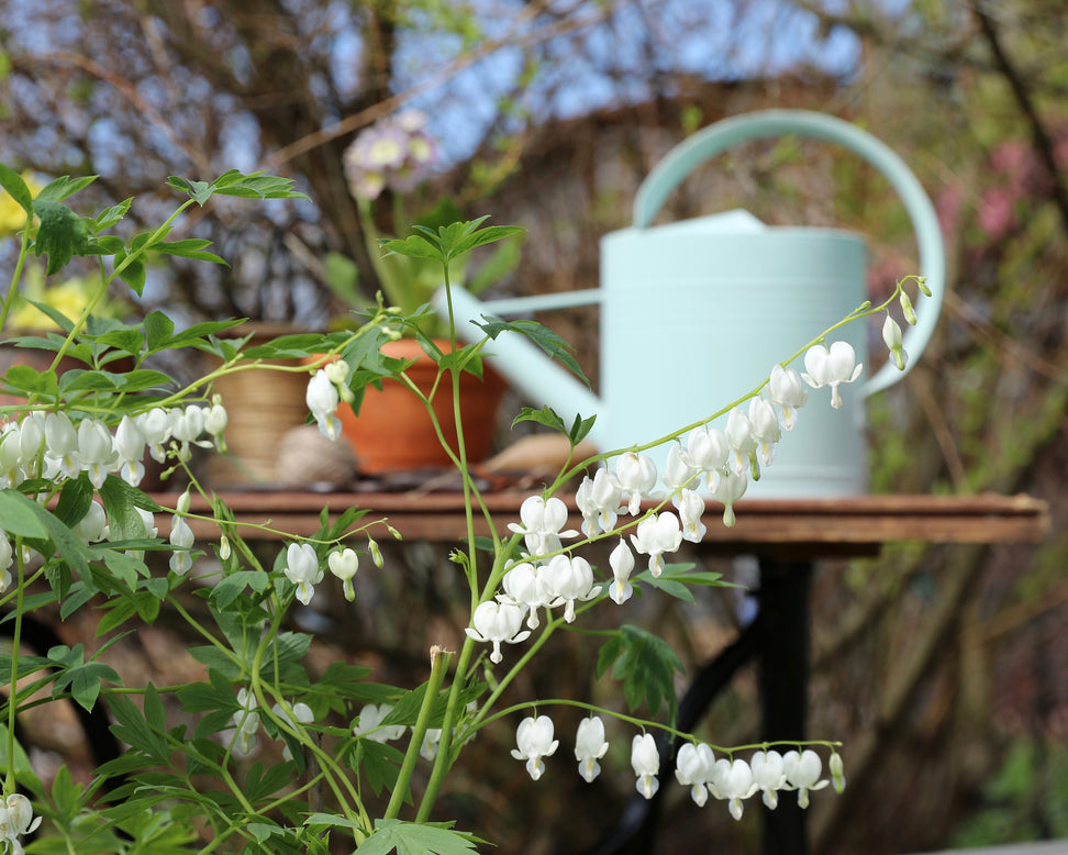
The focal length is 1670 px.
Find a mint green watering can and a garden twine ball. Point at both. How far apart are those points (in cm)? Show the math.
Mint green watering can: at (726, 314), depth ~ 117.4 cm
Garden twine ball: at (313, 458), depth ~ 126.3 cm
Difference in the image plane ~ 32.0 cm
Depth difference = 126.3 - 117.4 = 8.9 cm
Total distance = sqrt(difference in the image plane**2 + depth difference**2) = sqrt(32.0**2 + 8.9**2) = 33.2 cm
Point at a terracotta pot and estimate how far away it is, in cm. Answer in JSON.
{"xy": [410, 422], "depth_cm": 133.7}
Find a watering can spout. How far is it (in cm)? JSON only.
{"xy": [526, 354], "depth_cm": 126.2}
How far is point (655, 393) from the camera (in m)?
1.19
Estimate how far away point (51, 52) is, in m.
1.79
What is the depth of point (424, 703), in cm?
84.2
